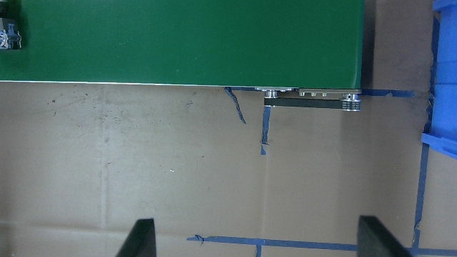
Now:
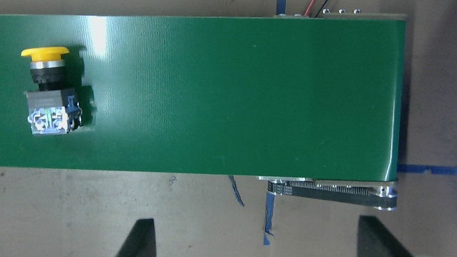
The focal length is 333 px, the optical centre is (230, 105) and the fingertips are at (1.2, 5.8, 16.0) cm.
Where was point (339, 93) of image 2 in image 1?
[314, 22]
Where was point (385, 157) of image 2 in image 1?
[351, 71]
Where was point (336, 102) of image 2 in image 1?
[312, 29]
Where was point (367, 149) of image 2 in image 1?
[337, 64]
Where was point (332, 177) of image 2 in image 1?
[312, 86]
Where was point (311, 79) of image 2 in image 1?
[292, 12]
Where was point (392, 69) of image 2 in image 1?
[355, 4]
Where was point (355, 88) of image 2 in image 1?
[327, 18]
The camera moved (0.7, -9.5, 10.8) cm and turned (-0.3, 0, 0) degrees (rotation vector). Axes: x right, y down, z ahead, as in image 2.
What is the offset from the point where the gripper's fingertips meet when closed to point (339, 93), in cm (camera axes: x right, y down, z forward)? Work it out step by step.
In image 1: (314, 22)
Lens distortion: small
With the camera's turn undone = (314, 22) rotated by (0.3, 0, 0) degrees = (314, 20)
Disparity in y = 20 - 93 = -73 px
Pixels from centre = 20 - 105 = -85 px
Depth = (focal length · move down - pixels from centre · move ahead) / disparity = (333 · (-9.5) - (-85) · 10.8) / (-73) = (-3163.5 - (-918)) / (-73) = -2245.5 / (-73) = 30.8 cm
Right of the camera = (x - centre x) · depth / focal length = (339 - 230) · 30.8 / 333 = 10.1 cm
Down from the camera = (y - centre y) · depth / focal length = (93 - 105) · 30.8 / 333 = -1.1 cm
From the fingertips = (right, down, depth) - fingertips = (10.1, -1.1, 30.8) - (1.2, 5.8, 16.0) = (8.9, -6.9, 14.8) cm
If I closed now, would that point be between the fingertips? no
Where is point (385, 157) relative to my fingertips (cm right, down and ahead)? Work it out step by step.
In image 1: (351, 71)
Lens distortion: small
With the camera's turn undone = (351, 71) rotated by (0.3, 0, 0) degrees = (351, 69)
Disparity in y = 69 - 157 = -88 px
Pixels from centre = 69 - 105 = -36 px
Depth = (focal length · move down - pixels from centre · move ahead) / disparity = (333 · (-9.5) - (-36) · 10.8) / (-88) = (-3163.5 - (-388.8)) / (-88) = -2774.7 / (-88) = 31.5 cm
Right of the camera = (x - centre x) · depth / focal length = (385 - 230) · 31.5 / 333 = 14.7 cm
Down from the camera = (y - centre y) · depth / focal length = (157 - 105) · 31.5 / 333 = 4.9 cm
From the fingertips = (right, down, depth) - fingertips = (14.7, 4.9, 31.5) - (1.2, 5.8, 16.0) = (13.5, -0.9, 15.5) cm
If I closed now, would that point be between the fingertips? no
